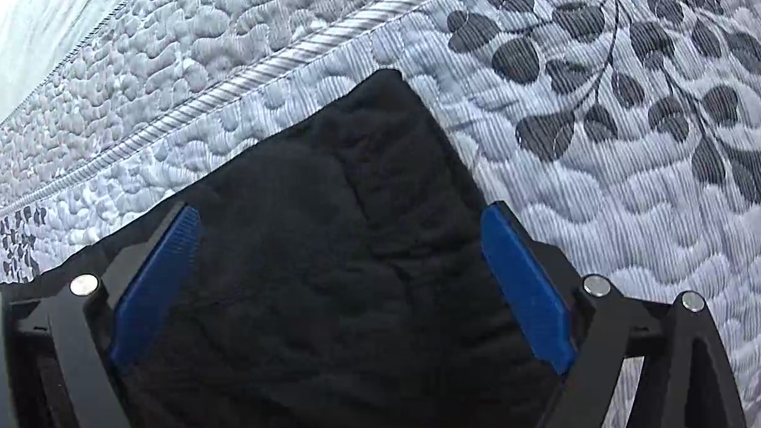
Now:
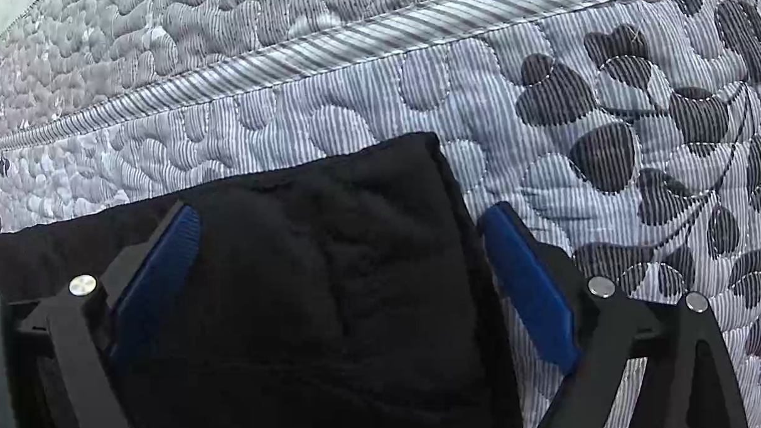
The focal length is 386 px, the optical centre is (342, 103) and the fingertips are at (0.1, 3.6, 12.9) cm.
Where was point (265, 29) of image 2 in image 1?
[274, 40]
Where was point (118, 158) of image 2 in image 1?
[164, 165]
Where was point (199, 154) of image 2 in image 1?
[236, 138]
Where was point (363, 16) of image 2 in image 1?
[341, 16]
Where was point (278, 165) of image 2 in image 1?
[296, 122]
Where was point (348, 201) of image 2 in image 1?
[349, 117]
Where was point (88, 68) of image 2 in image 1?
[124, 107]
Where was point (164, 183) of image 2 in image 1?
[207, 169]
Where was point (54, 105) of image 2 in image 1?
[92, 145]
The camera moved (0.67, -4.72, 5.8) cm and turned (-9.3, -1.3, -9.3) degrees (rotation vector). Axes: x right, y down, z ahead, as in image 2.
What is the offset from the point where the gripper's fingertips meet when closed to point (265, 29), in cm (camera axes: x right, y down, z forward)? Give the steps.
Match in image 1: (274, 40)
Lens distortion: small
With the camera's turn undone = (274, 40) rotated by (9.3, 1.3, 9.3) degrees = (297, -36)
Disparity in y = -36 - 29 = -65 px
Pixels from centre = -36 - 103 = -139 px
Depth = (focal length × move down - pixels from centre × move ahead) / disparity = (386 × (-4.72) - (-139) × 5.8) / (-65) = (-1821.92 - (-806.2)) / (-65) = -1015.72 / (-65) = 15.6 cm
Right of the camera = (x - centre x) × depth / focal length = (265 - 342) × 15.6 / 386 = -3.1 cm
Down from the camera = (y - centre y) × depth / focal length = (29 - 103) × 15.6 / 386 = -3.0 cm
From the fingertips = (right, down, depth) - fingertips = (-3.1, -3.0, 15.6) - (0.1, 3.6, 12.9) = (-3.2, -6.6, 2.7) cm
Is that point where the fingertips would close? no
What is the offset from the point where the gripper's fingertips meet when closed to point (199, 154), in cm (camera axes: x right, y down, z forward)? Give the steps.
Match in image 1: (236, 138)
Lens distortion: small
With the camera's turn undone = (236, 138) rotated by (9.3, 1.3, 9.3) degrees = (246, 59)
Disparity in y = 59 - 154 = -95 px
Pixels from centre = 59 - 103 = -44 px
Depth = (focal length × move down - pixels from centre × move ahead) / disparity = (386 × (-4.72) - (-44) × 5.8) / (-95) = (-1821.92 - (-255.2)) / (-95) = -1566.72 / (-95) = 16.5 cm
Right of the camera ≈ -6.4 cm
Down from the camera ≈ 2.3 cm
From the fingertips = (right, down, depth) - fingertips = (-6.4, 2.3, 16.5) - (0.1, 3.6, 12.9) = (-6.5, -1.3, 3.6) cm
Is that point where the fingertips would close? no
